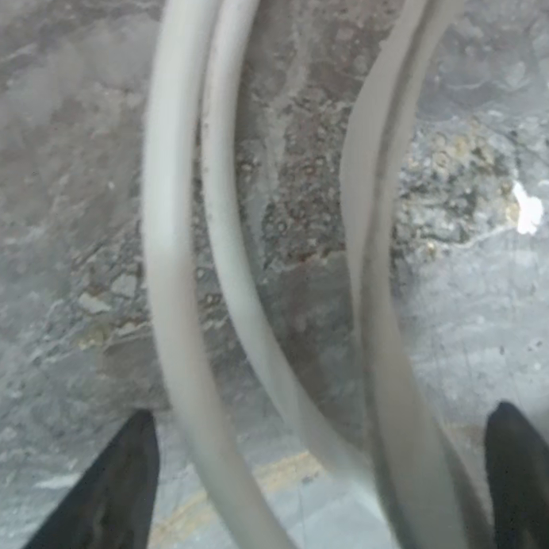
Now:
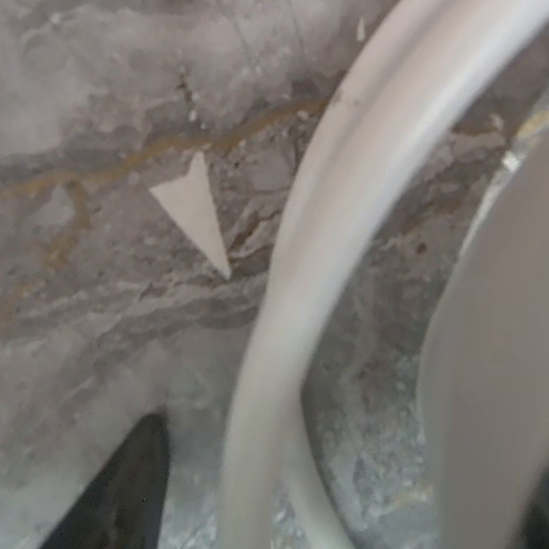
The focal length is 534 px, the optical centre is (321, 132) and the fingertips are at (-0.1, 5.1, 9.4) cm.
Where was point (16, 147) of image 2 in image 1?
out of view
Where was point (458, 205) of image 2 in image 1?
out of view
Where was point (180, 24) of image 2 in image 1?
out of view
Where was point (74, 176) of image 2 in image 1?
out of view
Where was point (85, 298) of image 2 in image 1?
out of view
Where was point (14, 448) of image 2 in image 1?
out of view
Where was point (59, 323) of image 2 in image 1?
out of view
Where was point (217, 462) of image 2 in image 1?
[136, 170]
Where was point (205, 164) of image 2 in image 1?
out of view
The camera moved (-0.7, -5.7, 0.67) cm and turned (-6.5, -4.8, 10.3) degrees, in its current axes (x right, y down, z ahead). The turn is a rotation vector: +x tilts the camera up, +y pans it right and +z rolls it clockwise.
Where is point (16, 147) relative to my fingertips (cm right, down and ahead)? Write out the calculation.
Match in image 1: out of view, so can't triangulate
Depth ~ 8.1 cm
Right of the camera = (x - centre x) * depth / focal length = (16 - 321) * 8.1 / 534 = -4.6 cm
Down from the camera = (y - centre y) * depth / focal length = (147 - 132) * 8.1 / 534 = 0.2 cm
Offset = (right, down, depth) - fingertips = (-4.6, 0.2, 8.1) - (-0.1, 5.1, 9.4) = (-4.5, -4.9, -1.3) cm
Between the fingers? no
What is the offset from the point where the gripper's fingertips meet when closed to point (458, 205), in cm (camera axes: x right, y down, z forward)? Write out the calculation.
Match in image 1: out of view, so can't triangulate
Depth ~ 9.1 cm
Right of the camera = (x - centre x) * depth / focal length = (458 - 321) * 9.1 / 534 = 2.3 cm
Down from the camera = (y - centre y) * depth / focal length = (205 - 132) * 9.1 / 534 = 1.2 cm
Offset = (right, down, depth) - fingertips = (2.3, 1.2, 9.1) - (-0.1, 5.1, 9.4) = (2.4, -3.9, -0.3) cm
Between the fingers? no
